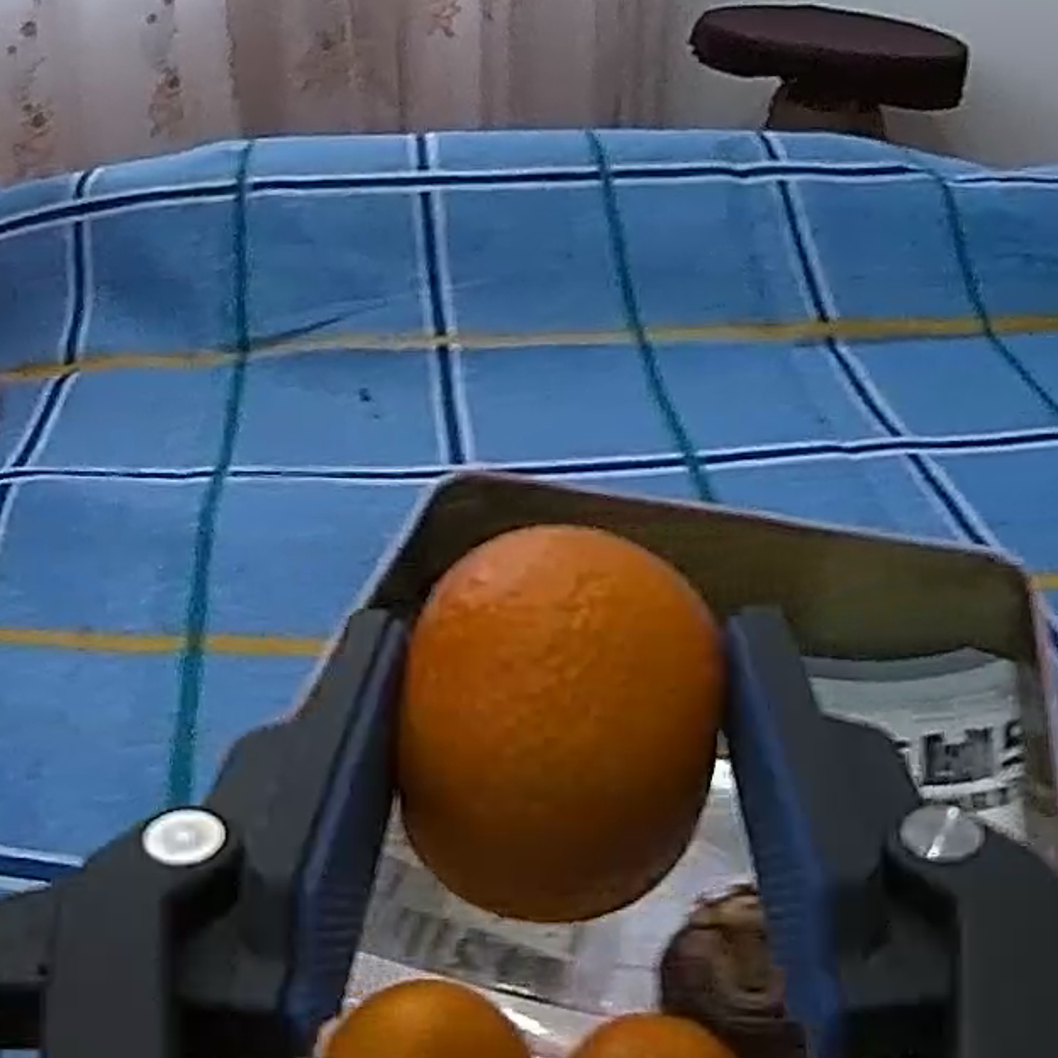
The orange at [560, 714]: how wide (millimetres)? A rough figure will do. 33 millimetres
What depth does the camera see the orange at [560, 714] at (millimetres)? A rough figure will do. 98 millimetres
